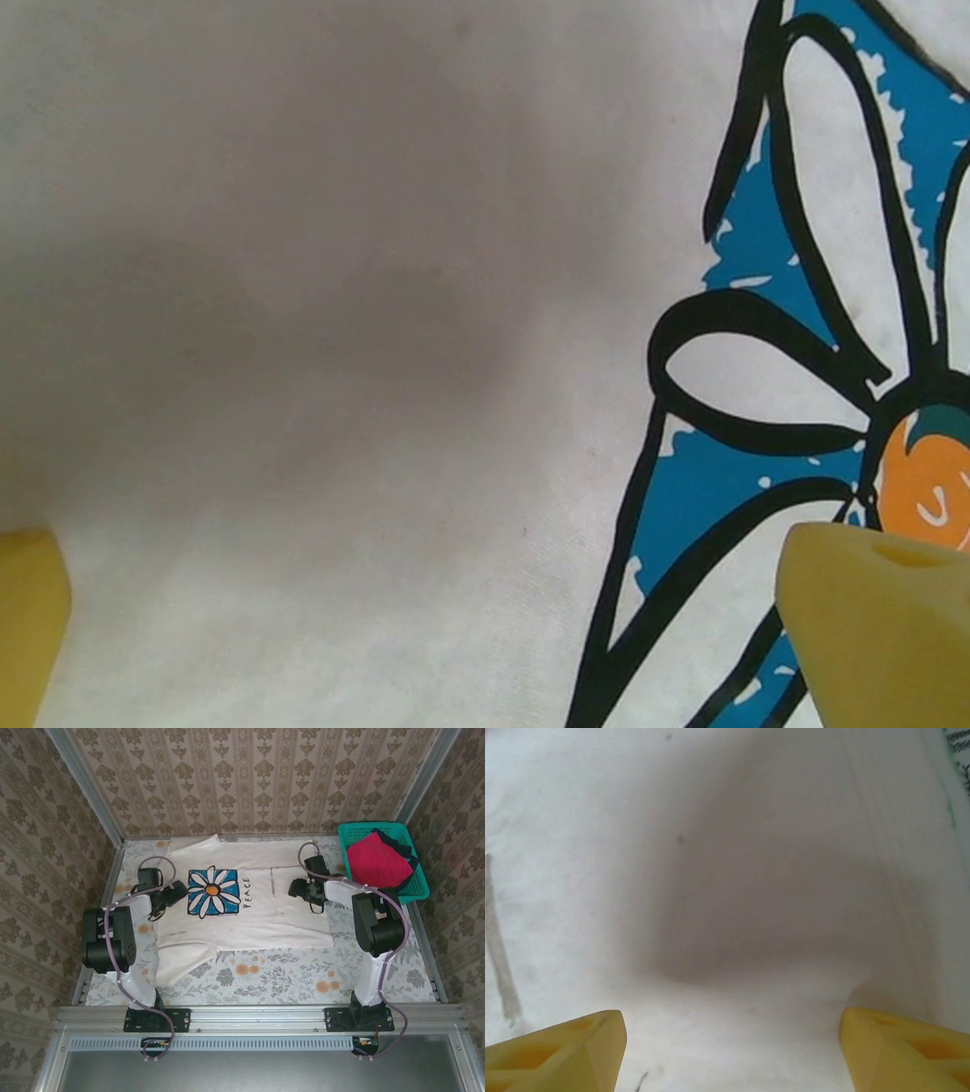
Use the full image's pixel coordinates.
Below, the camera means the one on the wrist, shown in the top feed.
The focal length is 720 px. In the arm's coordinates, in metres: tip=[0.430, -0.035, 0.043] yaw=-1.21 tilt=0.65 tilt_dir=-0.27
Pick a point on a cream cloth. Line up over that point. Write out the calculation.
Cream cloth: pixel (292, 263)
Going straight down, the gripper lands at: (353, 517)
Error right in the image ≈ -0.011 m
Error up in the image ≈ 0.042 m
Image right, in the arm's axes = (cos(yaw), sin(yaw)) = (cos(-1.21), sin(-1.21)) = (0.353, -0.936)
Image up, in the arm's axes = (-sin(yaw), cos(yaw)) = (0.936, 0.353)
Move = error right × image right + error up × image up = -0.011 × (0.353, -0.936) + 0.042 × (0.936, 0.353) = (0.035, 0.025) m
Target = tip + move = (0.430, -0.035) + (0.035, 0.025) = (0.465, -0.010) m
Distance to move = √(0.035² + 0.025²) = 0.043 m
Lined up before the move (within 0.02 m)? 0.043 ≥ 0.02, so no
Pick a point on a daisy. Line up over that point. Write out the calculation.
Daisy: pixel (815, 409)
Going straight down, the gripper lands at: (353, 517)
Error right in the image ≈ 0.108 m
Error up in the image ≈ 0.013 m
Image right, in the arm's axes = (cos(yaw), sin(yaw)) = (cos(-1.21), sin(-1.21)) = (0.353, -0.936)
Image up, in the arm's axes = (-sin(yaw), cos(yaw)) = (0.936, 0.353)
Move = error right × image right + error up × image up = 0.108 × (0.353, -0.936) + 0.013 × (0.936, 0.353) = (0.050, -0.096) m
Target = tip + move = (0.430, -0.035) + (0.050, -0.096) = (0.480, -0.131) m
Distance to move = √(0.050² + (-0.096)²) = 0.108 m
Lined up before the move (within 0.02 m)? 0.108 ≥ 0.02, so no
